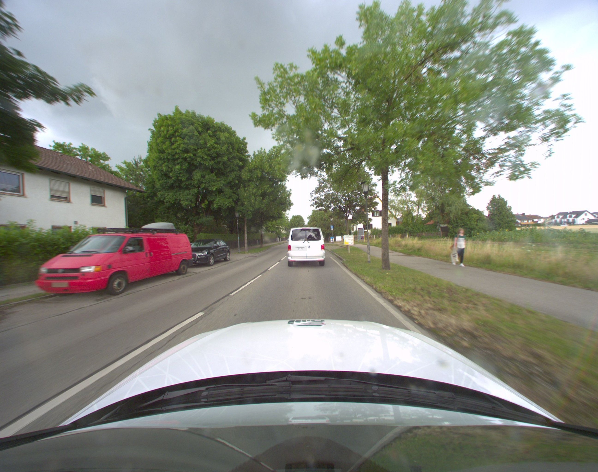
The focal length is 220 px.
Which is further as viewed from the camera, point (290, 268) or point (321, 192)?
point (321, 192)

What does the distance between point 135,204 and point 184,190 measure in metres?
7.37

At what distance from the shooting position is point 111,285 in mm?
6575

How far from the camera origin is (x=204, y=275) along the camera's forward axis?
9708 mm

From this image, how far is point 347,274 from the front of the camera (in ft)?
28.4

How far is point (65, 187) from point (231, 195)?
1079 centimetres

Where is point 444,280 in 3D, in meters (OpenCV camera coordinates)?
(4.40, 1.40, 6.97)

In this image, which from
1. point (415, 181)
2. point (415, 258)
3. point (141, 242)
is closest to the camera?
point (415, 181)

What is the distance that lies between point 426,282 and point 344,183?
652 cm

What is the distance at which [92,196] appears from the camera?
15956mm

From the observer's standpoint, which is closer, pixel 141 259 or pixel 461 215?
pixel 141 259

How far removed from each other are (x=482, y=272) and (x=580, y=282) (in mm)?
2381

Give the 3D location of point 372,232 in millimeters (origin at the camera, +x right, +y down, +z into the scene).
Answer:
(12635, -332, 40975)

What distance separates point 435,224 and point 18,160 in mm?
46164

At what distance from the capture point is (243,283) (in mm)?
7343

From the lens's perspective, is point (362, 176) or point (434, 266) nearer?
point (362, 176)

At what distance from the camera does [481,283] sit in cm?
667

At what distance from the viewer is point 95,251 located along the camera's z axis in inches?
262

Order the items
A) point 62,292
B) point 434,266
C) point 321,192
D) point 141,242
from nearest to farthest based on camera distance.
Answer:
point 62,292, point 141,242, point 434,266, point 321,192

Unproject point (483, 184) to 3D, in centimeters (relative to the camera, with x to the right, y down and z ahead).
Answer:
(658, -179, 816)

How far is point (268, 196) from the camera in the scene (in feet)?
69.7

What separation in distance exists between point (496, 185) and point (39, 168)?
13.3m

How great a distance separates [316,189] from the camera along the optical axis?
21627 mm
